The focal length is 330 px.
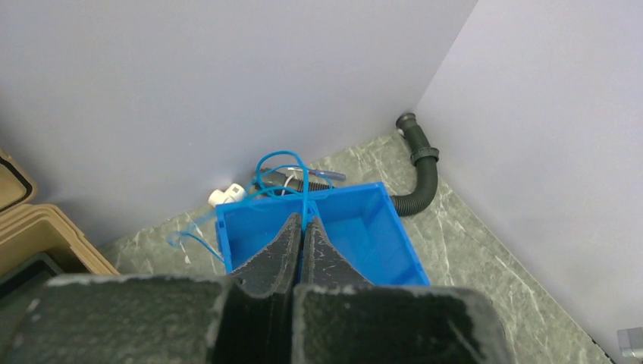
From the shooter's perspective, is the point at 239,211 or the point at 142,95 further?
the point at 239,211

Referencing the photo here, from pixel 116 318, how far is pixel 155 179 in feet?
1.806

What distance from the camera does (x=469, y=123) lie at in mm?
745

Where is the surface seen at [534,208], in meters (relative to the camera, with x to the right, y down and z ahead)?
(0.454, 0.051, 0.689)

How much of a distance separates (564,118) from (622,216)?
0.646ft

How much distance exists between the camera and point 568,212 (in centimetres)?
63.7

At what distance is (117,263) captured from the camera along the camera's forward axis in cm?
54.4

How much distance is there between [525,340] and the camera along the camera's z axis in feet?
2.032

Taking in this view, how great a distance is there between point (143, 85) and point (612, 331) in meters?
0.936

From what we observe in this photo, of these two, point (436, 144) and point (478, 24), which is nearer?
point (478, 24)

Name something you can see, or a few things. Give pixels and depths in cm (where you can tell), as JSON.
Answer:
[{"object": "blue bin", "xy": [379, 227], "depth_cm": 63.1}, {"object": "blue wire", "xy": [279, 161]}]

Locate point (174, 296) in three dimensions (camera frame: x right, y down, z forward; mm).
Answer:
(-15, 11, 33)

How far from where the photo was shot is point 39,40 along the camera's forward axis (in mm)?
301

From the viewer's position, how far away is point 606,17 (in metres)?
0.494

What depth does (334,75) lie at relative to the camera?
1.895 ft

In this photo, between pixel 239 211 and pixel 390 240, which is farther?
pixel 390 240

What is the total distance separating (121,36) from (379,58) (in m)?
0.425

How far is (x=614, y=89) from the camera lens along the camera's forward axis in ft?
1.690
